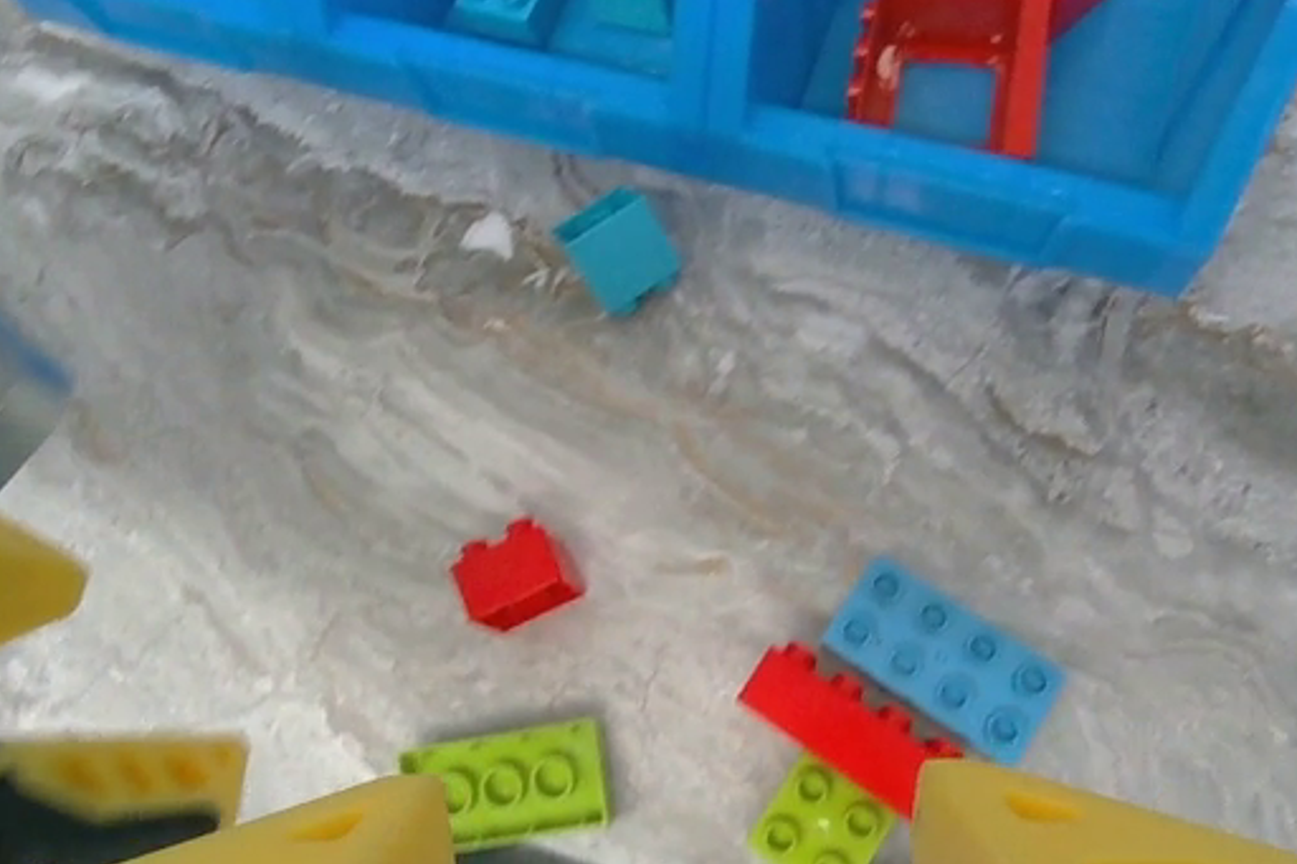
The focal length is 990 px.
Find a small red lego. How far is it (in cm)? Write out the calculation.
Position in the image: (915, 21)
Edges: (855, 50), (1043, 77)
Size in the image = √((1043 − 855)² + (77 − 50)²) = 190 px
Real size ≈ 6.3 cm
Distance = focal length × real size / size in the image = 990 × 6.3 / 190 = 32.8 cm
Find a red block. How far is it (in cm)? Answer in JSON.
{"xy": [872, 743], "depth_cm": 27.0}
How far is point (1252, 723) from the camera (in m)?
0.28
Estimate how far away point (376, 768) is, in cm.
31.9
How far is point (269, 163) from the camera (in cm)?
39.8
